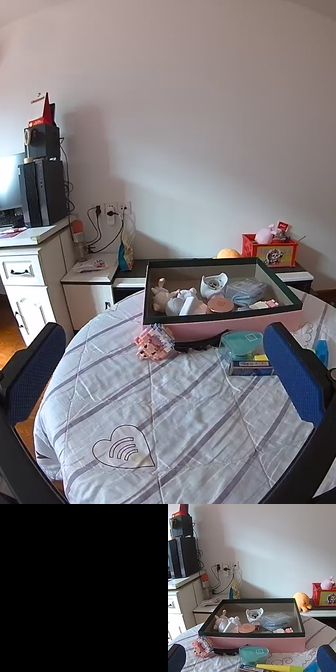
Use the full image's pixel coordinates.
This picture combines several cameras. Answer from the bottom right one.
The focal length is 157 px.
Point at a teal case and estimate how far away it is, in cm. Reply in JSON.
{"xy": [253, 654], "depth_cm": 34.9}
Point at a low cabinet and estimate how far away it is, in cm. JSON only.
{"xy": [334, 615], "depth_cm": 115.1}
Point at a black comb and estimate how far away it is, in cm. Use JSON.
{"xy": [225, 652], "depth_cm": 39.0}
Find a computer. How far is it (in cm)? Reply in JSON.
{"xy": [187, 556], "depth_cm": 133.1}
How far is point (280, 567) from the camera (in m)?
1.470
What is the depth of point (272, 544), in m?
1.408
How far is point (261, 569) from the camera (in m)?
1.513
